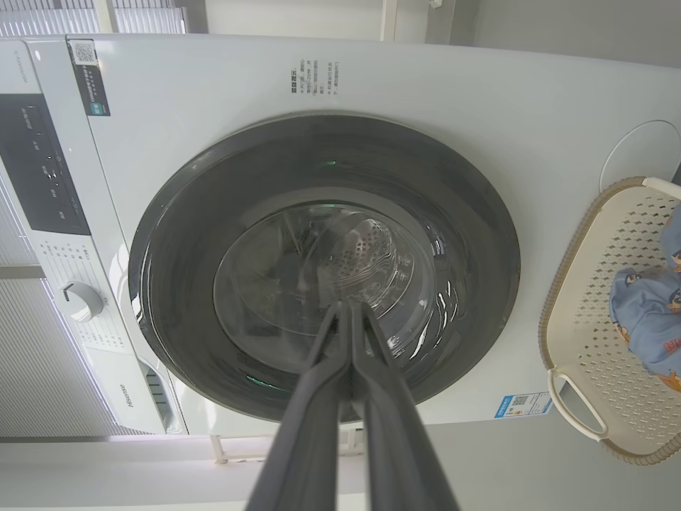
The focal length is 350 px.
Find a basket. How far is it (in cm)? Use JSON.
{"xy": [655, 421], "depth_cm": 41.8}
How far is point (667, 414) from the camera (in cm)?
42.5
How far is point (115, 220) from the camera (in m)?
0.405
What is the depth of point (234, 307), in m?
0.488
